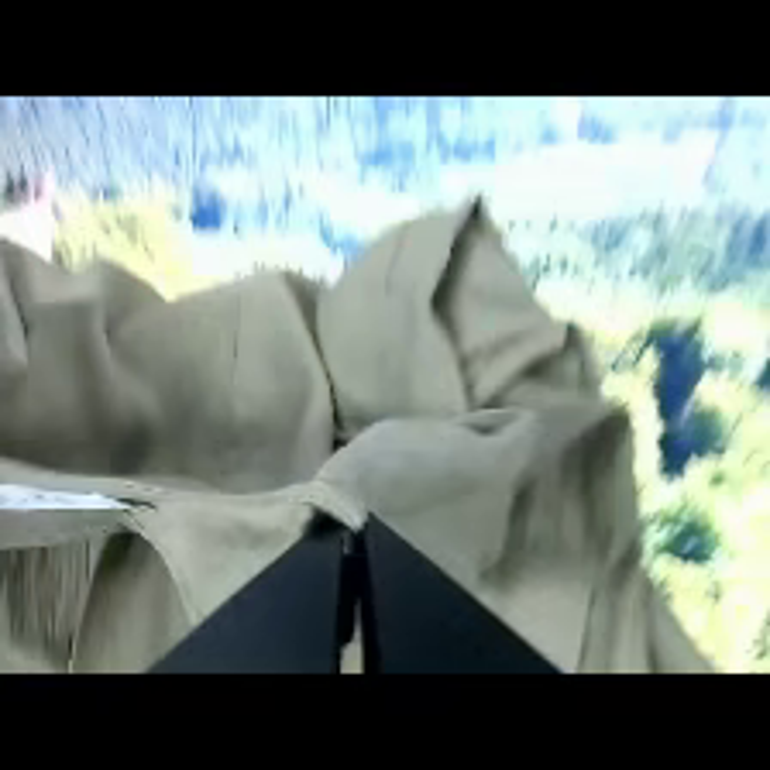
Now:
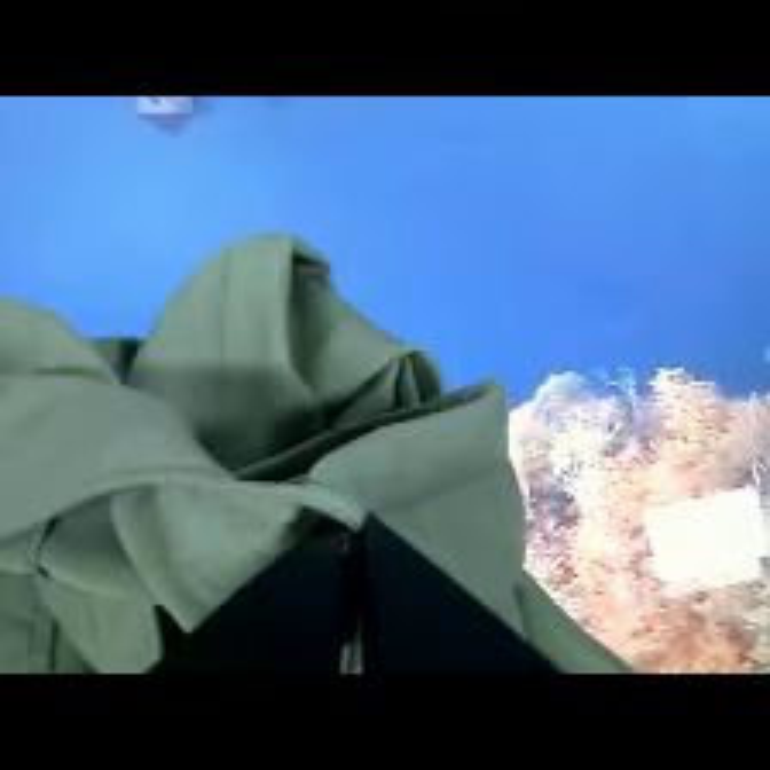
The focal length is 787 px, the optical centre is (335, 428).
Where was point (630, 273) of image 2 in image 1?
out of view
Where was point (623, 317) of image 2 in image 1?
out of view
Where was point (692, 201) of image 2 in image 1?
out of view
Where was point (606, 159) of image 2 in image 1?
out of view
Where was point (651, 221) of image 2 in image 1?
out of view
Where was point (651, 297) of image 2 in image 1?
out of view
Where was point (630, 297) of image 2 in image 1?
out of view
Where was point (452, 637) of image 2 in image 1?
on the gripper
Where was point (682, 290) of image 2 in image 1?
out of view
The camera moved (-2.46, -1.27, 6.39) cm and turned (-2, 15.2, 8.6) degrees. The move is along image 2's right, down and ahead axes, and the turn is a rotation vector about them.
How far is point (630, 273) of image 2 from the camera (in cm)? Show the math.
Same point in image 1: out of view, so can't triangulate
Depth ≈ 39.1 cm
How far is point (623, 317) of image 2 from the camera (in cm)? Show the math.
Same point in image 1: out of view, so can't triangulate
Depth ≈ 38.9 cm
